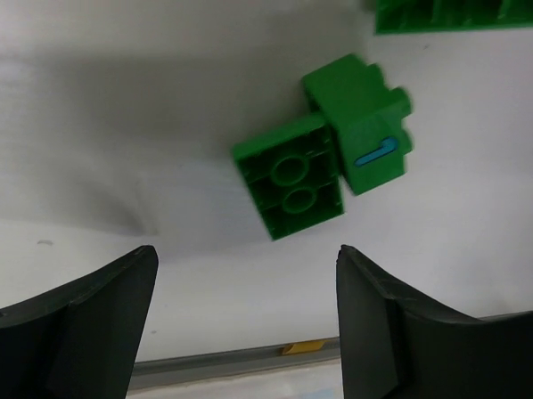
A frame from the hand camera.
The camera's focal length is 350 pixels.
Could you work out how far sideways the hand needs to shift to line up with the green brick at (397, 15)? 1.9 inches to the right
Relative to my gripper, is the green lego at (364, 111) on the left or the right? right
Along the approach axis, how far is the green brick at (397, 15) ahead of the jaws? 0.9 inches
